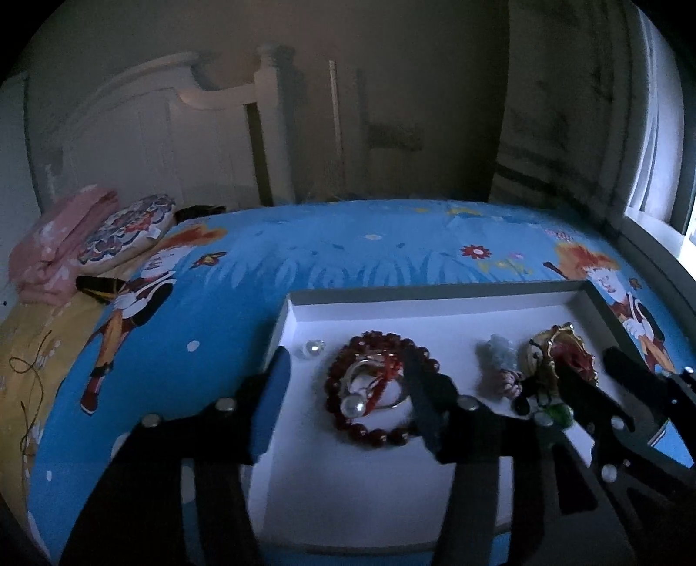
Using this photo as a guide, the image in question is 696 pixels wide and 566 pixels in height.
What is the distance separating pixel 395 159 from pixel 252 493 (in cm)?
88.8

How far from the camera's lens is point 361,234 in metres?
0.34

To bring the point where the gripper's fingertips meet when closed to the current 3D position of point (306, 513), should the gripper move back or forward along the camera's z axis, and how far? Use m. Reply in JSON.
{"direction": "back", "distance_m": 0.026}

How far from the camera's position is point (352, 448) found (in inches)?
5.36

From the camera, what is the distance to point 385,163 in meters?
0.80

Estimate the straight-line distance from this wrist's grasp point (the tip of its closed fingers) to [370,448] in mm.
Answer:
61

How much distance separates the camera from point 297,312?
0.682ft

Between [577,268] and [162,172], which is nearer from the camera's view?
[577,268]

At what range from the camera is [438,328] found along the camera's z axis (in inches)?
7.91

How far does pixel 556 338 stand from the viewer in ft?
0.52

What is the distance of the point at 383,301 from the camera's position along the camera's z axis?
20.4cm

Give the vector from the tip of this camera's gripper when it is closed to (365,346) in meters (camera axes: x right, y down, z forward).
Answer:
(0.012, 0.004, 0.040)

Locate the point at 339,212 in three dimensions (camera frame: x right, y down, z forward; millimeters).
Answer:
(-12, -110, 390)

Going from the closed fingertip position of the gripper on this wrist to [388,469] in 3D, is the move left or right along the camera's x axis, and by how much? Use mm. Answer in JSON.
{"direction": "right", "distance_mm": 23}

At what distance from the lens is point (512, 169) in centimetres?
53.4

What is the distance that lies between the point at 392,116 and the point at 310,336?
780 mm

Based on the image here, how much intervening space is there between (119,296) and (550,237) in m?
0.62

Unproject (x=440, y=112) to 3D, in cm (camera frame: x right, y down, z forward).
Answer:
(29.2, -55.1, 68.1)

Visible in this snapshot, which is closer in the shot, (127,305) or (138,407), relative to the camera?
(138,407)

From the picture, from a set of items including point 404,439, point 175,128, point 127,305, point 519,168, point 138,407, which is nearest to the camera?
point 404,439

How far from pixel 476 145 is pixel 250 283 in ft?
2.76

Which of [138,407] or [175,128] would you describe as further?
[175,128]

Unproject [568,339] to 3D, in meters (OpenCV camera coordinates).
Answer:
(0.171, 0.041, 0.152)

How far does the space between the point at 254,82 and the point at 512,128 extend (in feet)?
2.42

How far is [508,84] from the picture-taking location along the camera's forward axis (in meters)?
0.45

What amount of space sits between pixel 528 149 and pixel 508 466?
667 millimetres

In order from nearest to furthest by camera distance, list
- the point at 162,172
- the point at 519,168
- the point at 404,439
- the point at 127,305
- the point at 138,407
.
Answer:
the point at 404,439
the point at 138,407
the point at 127,305
the point at 519,168
the point at 162,172
